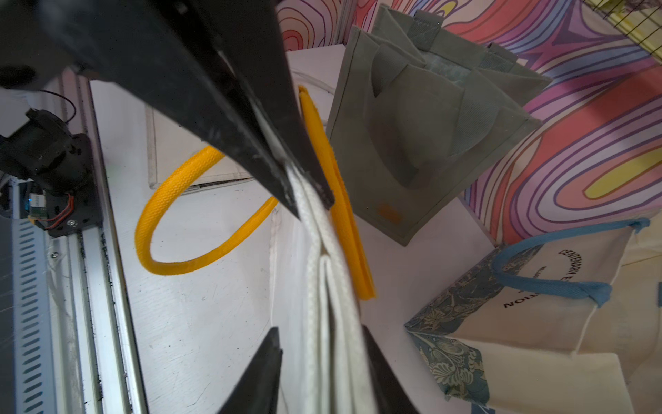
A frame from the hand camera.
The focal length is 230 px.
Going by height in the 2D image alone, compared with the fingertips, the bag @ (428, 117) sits higher.
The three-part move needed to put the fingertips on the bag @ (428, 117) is 14.7 cm to the right, 4.9 cm up and 27.6 cm forward.
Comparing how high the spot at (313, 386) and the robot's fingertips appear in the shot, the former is lower.
